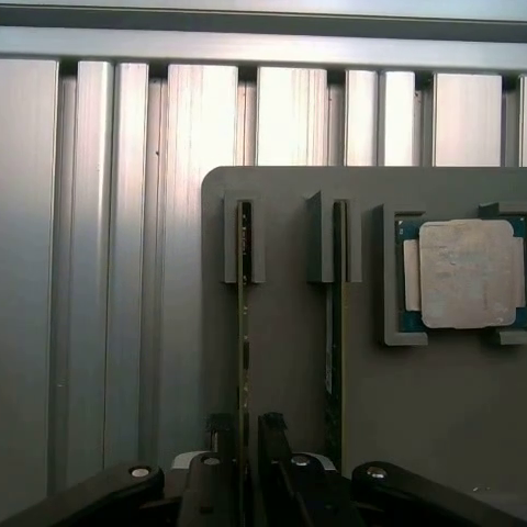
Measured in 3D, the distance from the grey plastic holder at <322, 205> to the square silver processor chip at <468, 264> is 6.5 centimeters.
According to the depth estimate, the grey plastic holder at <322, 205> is 16.2 centimeters from the camera.
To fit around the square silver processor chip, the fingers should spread 4.0 centimeters.
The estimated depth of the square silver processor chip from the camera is 17.1 centimeters.
